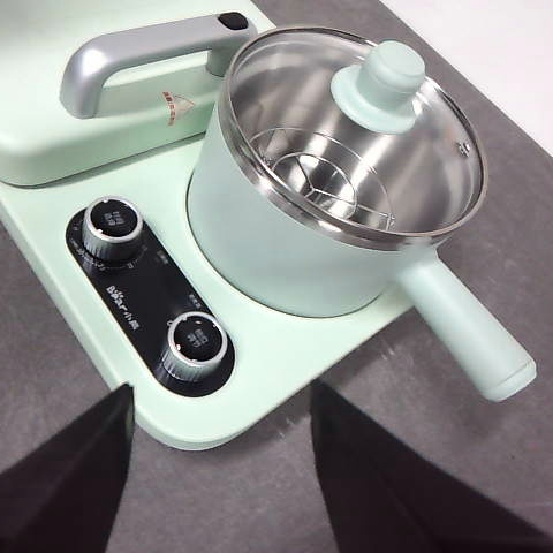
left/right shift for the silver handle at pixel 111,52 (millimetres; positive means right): -62
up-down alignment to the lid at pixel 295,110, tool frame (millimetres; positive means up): +49
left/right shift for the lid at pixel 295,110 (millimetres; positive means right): +49
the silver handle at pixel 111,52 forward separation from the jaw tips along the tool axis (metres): 0.21
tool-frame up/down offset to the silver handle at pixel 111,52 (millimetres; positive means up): +83
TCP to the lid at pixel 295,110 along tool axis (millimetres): 259
